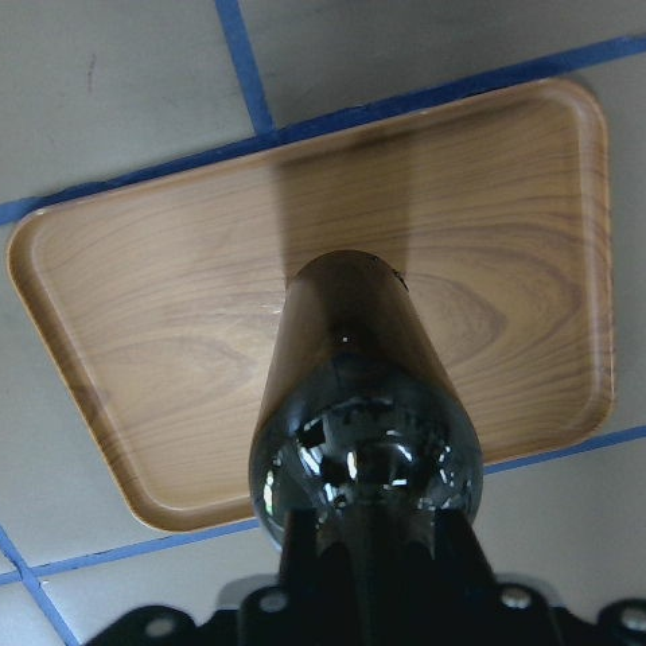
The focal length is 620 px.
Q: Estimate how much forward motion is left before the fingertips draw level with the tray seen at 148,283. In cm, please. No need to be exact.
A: around 19 centimeters
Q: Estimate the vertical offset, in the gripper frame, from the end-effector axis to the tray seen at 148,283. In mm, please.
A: up by 60 millimeters
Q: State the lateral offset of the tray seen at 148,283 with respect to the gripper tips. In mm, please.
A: left by 110 millimeters
